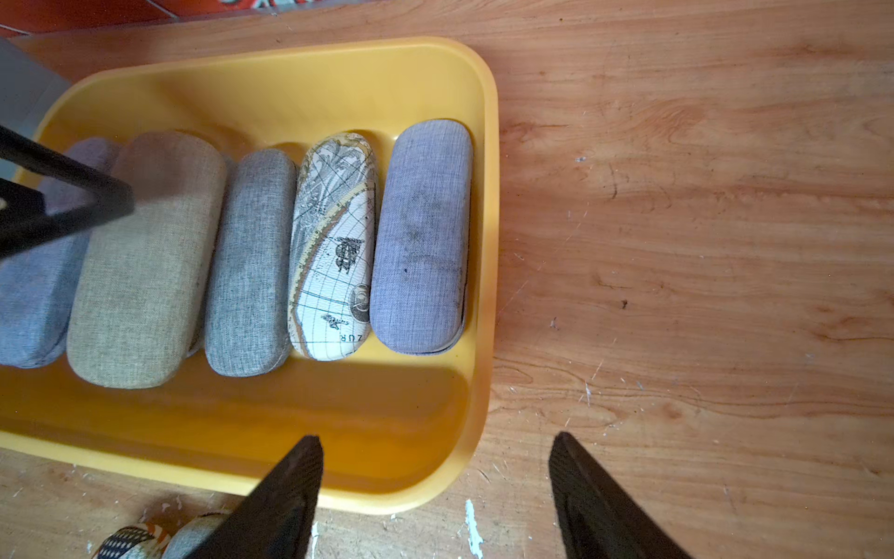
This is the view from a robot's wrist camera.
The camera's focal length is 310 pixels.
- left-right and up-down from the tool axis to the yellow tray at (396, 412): Left 1 inch, down 3 inches.
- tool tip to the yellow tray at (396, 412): 5 inches.
